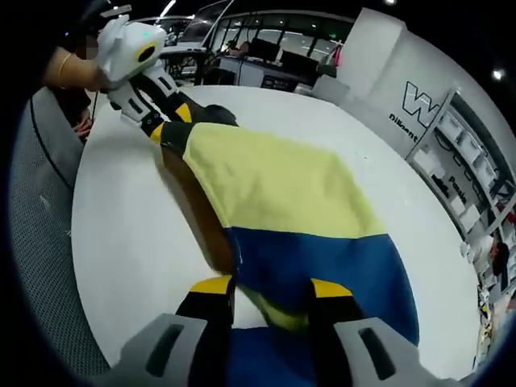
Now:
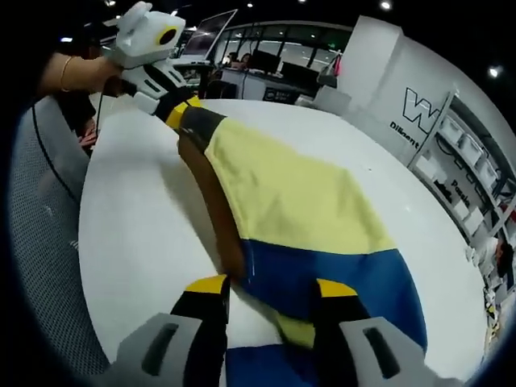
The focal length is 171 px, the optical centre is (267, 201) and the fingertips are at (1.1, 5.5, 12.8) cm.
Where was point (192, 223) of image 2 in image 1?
[183, 214]
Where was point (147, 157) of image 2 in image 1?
[141, 146]
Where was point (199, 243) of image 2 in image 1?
[192, 235]
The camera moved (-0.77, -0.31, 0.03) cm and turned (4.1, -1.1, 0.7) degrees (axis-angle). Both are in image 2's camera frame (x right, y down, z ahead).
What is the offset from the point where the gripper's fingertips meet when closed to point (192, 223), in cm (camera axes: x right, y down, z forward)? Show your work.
Match in image 1: (183, 214)
Lens distortion: small
Corrected for the turn = (183, 214) rotated by (-4.1, 1.1, -0.7) degrees = (187, 227)
Shift in x = 187 - 192 = -5 px, too small to triangulate
Estimated depth: about 15.2 cm
Right of the camera: about -7.3 cm
Down from the camera: about 2.1 cm
Offset = (right, down, depth) - fingertips = (-7.3, 2.1, 15.2) - (1.1, 5.5, 12.8) = (-8.4, -3.4, 2.4) cm
If I closed now, would that point be between the fingertips? no
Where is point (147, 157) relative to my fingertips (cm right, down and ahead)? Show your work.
Match in image 1: (141, 146)
Lens distortion: too large to triangulate
Estimated depth: about 19.8 cm
Right of the camera: about -17.5 cm
Down from the camera: about -6.5 cm
Offset = (right, down, depth) - fingertips = (-17.5, -6.5, 19.8) - (1.1, 5.5, 12.8) = (-18.6, -12.0, 7.0) cm
If I closed now, would that point be between the fingertips? no
